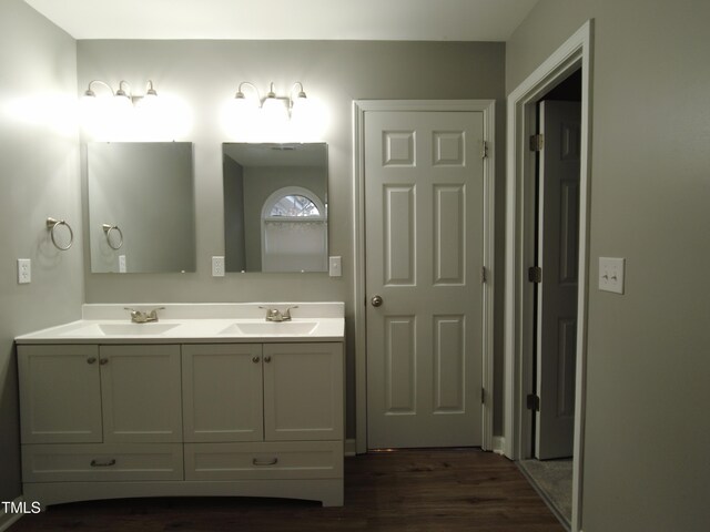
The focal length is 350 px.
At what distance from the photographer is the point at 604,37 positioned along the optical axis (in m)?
1.27

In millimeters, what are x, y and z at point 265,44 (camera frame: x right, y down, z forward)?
(-534, -1323, 2070)

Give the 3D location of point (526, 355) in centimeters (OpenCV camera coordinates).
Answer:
(101, 53, 205)

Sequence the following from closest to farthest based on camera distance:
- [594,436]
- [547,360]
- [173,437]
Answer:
[594,436] < [173,437] < [547,360]

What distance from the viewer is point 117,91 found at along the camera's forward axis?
2.04 meters

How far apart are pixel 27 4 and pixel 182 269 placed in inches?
59.9

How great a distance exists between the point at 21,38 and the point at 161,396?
1913 millimetres

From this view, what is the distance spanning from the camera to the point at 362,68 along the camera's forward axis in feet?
6.88

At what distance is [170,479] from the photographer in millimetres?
1708

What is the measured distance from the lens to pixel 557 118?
6.38 feet

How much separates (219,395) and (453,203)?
1.68m

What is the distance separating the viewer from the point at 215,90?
6.84ft

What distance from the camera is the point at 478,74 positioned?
2.11 meters

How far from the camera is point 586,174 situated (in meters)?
1.35

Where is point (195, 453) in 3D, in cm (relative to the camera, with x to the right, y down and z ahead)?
(-78, 92, 170)

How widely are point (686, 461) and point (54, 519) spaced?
8.49ft

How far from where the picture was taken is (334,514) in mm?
1699

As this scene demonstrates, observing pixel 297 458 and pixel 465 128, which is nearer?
pixel 297 458

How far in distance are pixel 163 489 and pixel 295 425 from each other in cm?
73

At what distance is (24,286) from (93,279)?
0.37 metres

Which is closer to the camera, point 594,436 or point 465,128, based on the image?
point 594,436

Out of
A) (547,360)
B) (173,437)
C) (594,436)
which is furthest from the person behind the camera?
(547,360)

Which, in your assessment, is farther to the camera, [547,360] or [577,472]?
[547,360]
